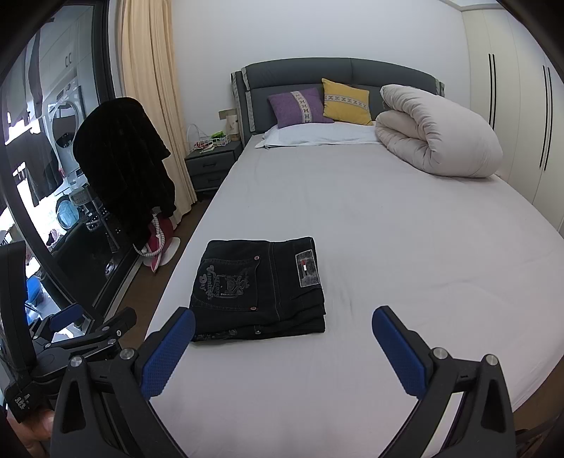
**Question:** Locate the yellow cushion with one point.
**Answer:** (347, 101)

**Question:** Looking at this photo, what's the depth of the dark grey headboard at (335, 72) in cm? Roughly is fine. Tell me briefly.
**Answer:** The dark grey headboard at (335, 72) sits about 128 cm away.

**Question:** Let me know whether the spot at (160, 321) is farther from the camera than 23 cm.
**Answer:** yes

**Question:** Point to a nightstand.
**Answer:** (212, 164)

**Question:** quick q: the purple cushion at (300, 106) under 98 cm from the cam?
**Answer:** no

